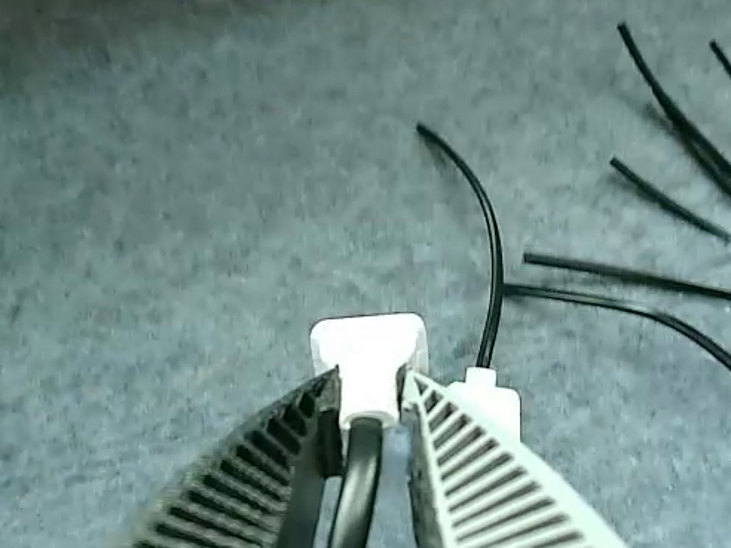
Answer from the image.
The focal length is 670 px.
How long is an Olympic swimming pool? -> 50 metres
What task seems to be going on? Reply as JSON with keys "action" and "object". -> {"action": "gripping", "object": "white connector on a black cable"}
From the camera, how far is the spot at pixel (482, 143) (millimetres)? A rough figure will do. -> 311
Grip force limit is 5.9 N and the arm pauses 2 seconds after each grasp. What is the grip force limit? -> The grip force limit is 5.9 N.
Is the distance from the camera to the spot at pixel (707, 30) smaller than the distance from the camera to the white outlet socket at pixel (494, 395)? -> No
Of the spot at pixel (684, 107) and the spot at pixel (697, 334), which has the smaller depth? -> spot at pixel (697, 334)
Find the depth of the grey desk at pixel (140, 159). Report lengths in millimetres. A rough figure will do. -> 310
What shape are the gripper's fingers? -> They are curved and taper to a point.
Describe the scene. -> A gripper with two ribbed, tapering fingers is closed around a white connector with a black cable. Another white piece with a thin black cable is just to the right, and more black cables or strips lie further right. Everything is on a mottled grey-blue surface.
